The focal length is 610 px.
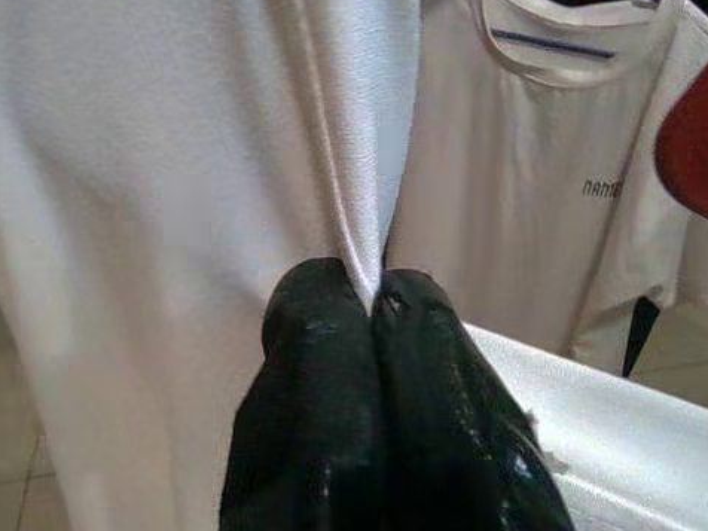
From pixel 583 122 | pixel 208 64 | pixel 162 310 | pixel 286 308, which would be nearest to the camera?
pixel 286 308

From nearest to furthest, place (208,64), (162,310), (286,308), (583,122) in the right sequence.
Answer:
(286,308)
(208,64)
(162,310)
(583,122)

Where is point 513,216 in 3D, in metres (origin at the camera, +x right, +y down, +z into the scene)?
(0.182, -0.056, 0.699)

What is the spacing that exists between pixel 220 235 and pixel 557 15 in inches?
23.27

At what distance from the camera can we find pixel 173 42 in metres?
0.097

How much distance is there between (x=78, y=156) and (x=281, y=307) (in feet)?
0.223

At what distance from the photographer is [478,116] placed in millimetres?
677

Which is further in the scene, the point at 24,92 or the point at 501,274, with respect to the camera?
the point at 501,274

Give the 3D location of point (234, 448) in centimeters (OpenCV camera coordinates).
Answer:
(-1.3, 2.0, 6.5)

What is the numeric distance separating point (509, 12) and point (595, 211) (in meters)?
0.230

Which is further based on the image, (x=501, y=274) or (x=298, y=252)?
(x=501, y=274)

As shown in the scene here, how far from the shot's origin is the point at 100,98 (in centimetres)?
10.8

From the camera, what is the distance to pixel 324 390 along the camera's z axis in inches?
2.45

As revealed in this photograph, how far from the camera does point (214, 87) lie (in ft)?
0.323

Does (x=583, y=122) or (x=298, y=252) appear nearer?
(x=298, y=252)

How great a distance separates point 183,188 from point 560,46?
593 millimetres

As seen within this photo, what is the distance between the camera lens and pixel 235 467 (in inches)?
2.50

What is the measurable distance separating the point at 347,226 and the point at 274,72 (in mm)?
27

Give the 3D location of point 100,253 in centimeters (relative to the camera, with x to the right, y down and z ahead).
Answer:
(-5.6, -0.3, 12.9)

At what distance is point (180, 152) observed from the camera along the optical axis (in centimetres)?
10.7

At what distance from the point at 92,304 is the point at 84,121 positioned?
1.80 inches

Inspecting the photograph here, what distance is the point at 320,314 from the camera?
7.2 cm

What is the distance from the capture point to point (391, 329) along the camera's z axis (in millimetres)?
74
